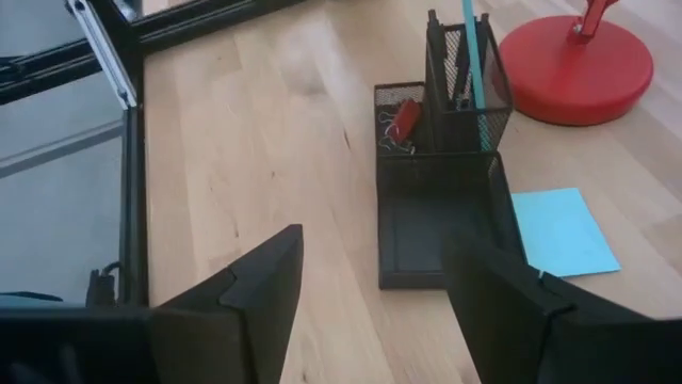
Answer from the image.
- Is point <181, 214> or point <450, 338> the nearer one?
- It looks like point <450, 338> is nearer.
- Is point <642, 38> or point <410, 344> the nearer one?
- It looks like point <410, 344> is nearer.
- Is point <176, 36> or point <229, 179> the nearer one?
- It looks like point <229, 179> is nearer.
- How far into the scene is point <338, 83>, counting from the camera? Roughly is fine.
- Maybe 17 inches.
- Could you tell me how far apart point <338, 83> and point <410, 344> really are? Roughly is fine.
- They're about 12 inches apart.
